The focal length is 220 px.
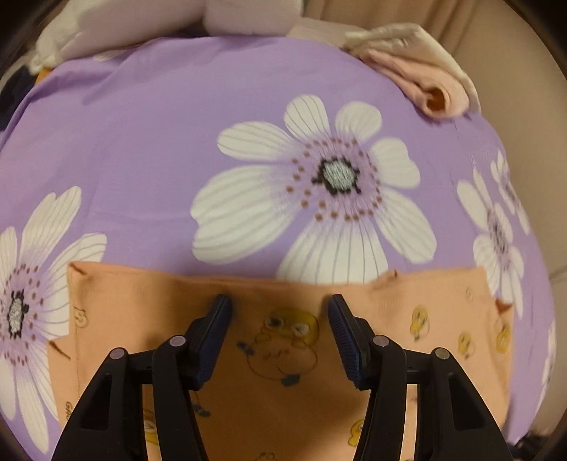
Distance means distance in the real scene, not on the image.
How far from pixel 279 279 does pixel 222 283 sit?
0.037m

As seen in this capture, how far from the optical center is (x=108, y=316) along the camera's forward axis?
0.299 ft

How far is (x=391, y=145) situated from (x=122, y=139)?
11.87 inches

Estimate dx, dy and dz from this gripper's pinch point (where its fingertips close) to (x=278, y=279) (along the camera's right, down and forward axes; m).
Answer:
(-0.002, -0.013, 0.006)

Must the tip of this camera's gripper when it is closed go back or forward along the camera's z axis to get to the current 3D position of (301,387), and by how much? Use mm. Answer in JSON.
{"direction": "back", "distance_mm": 30}

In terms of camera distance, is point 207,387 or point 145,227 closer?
point 207,387

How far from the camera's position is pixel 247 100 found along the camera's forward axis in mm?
207

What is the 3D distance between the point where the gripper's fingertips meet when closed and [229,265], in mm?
40

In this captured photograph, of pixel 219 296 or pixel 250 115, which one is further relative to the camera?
pixel 250 115

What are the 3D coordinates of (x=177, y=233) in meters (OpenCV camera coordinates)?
(-0.071, -0.007, 0.136)

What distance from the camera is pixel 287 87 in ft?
0.723

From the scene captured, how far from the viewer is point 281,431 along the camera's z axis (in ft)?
0.286

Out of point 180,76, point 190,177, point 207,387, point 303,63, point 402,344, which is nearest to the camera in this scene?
point 207,387

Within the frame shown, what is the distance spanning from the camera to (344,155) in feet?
0.658

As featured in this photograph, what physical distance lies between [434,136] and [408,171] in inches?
4.81

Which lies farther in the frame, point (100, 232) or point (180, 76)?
point (180, 76)

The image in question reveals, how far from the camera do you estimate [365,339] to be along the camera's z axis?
0.252 ft

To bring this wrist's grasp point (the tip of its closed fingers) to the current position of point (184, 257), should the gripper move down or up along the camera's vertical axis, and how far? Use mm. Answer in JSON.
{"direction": "up", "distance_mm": 26}

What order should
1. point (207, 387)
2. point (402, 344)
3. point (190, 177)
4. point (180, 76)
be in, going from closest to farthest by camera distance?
point (207, 387) → point (402, 344) → point (190, 177) → point (180, 76)

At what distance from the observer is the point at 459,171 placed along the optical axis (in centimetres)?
23.4

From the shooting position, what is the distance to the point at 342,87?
23.2 centimetres

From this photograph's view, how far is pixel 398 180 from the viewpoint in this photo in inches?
7.99

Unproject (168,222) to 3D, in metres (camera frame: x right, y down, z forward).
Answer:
(-0.080, -0.015, 0.138)

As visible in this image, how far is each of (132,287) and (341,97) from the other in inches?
11.68

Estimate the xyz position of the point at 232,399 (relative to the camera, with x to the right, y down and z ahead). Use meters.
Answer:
(-0.026, 0.082, 0.092)

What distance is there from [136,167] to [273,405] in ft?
0.669
